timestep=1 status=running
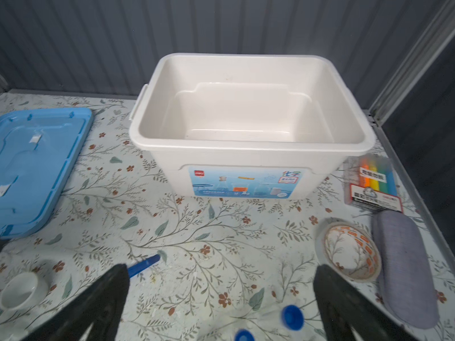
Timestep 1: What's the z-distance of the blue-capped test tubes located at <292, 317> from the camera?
Depth: 0.277 metres.
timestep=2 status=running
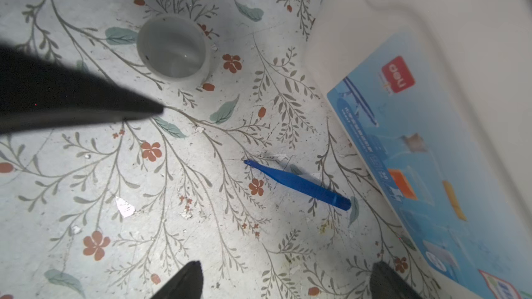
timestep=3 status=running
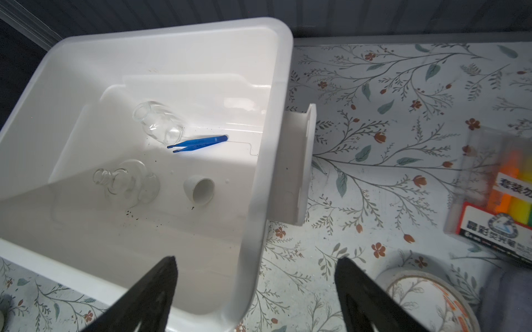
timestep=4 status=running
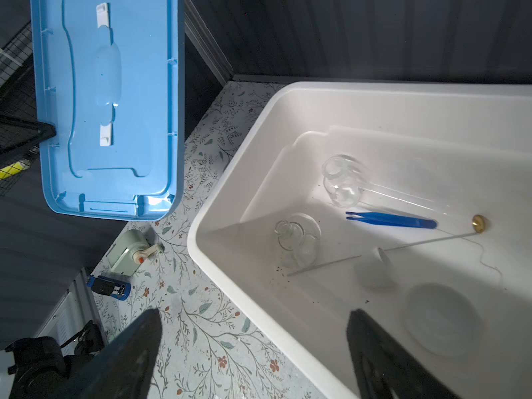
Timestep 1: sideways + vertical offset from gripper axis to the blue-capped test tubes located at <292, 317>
Roughly 0.105 metres to the right and 0.222 metres down.
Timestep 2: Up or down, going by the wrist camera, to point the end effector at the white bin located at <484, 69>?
Head up to aim at the white bin located at <484, 69>.
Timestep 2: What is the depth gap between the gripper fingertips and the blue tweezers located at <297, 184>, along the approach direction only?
I'd say 0.088 metres.
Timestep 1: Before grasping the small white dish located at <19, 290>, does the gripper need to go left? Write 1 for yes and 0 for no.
1
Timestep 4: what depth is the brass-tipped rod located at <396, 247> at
The depth is 0.298 metres.
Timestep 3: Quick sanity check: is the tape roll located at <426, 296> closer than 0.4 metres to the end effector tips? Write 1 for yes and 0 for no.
1
